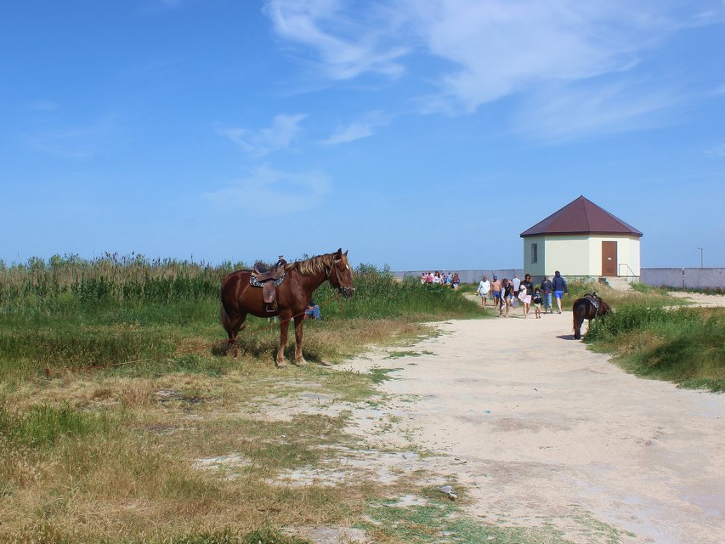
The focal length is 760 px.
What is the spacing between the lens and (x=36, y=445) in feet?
21.4

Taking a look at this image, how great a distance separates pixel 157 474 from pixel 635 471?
4214 mm

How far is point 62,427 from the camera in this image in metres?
6.97

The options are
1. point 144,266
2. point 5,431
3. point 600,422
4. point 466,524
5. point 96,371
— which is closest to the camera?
point 466,524

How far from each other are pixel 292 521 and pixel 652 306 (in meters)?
16.1

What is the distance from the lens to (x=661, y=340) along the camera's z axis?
14.8m

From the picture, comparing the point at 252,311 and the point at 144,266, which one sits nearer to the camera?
the point at 252,311

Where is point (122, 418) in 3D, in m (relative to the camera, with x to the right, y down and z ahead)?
(-2.54, 1.55, 8.05)

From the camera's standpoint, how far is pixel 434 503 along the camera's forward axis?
18.6ft

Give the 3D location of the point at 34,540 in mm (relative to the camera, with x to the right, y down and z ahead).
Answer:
(-1835, 1499, 4247)

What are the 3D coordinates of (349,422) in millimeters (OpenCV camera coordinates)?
(-149, 1733, 8806)

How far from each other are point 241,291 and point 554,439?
6.80 metres

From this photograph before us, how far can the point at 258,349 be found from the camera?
14.3m

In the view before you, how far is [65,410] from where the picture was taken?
24.3 ft

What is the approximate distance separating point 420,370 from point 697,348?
465cm

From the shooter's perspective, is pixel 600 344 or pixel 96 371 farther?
pixel 600 344

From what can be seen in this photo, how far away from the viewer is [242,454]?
702cm

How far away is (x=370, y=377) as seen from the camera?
12.4 m

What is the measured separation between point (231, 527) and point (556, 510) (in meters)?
2.39

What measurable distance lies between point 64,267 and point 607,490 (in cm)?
2195

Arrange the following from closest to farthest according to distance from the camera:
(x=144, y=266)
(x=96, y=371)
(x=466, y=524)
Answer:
1. (x=466, y=524)
2. (x=96, y=371)
3. (x=144, y=266)

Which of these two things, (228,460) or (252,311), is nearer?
(228,460)

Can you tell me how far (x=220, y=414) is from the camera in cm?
895
